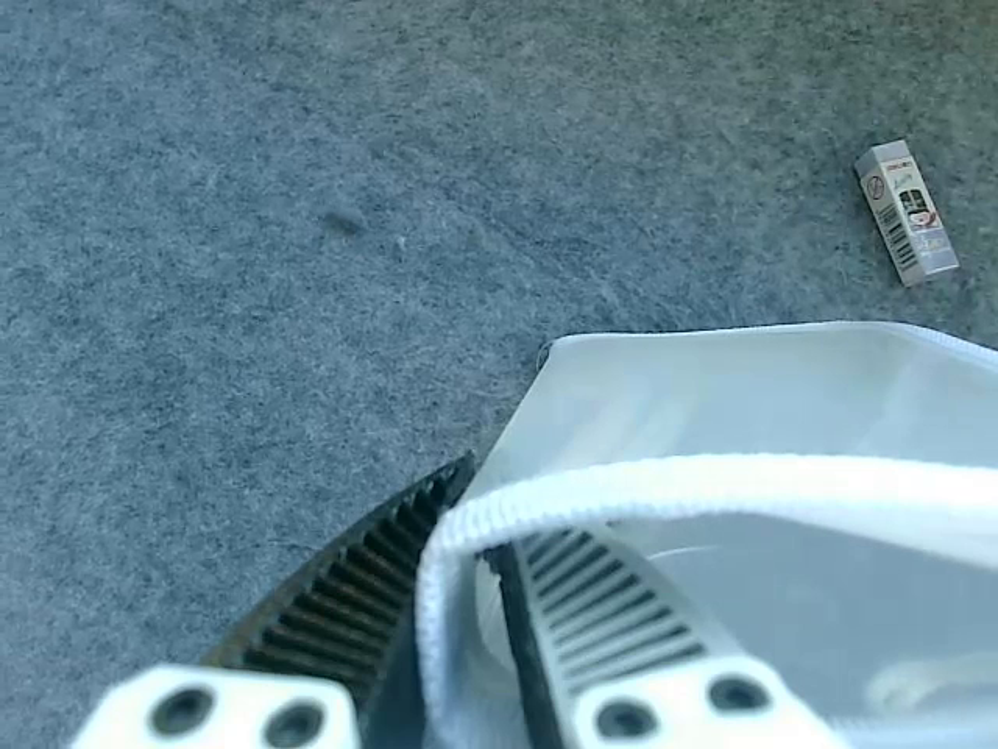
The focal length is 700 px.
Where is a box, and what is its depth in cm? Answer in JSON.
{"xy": [905, 214], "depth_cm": 28.5}
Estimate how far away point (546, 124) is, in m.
0.31
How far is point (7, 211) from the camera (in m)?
0.29
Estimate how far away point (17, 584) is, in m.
0.26
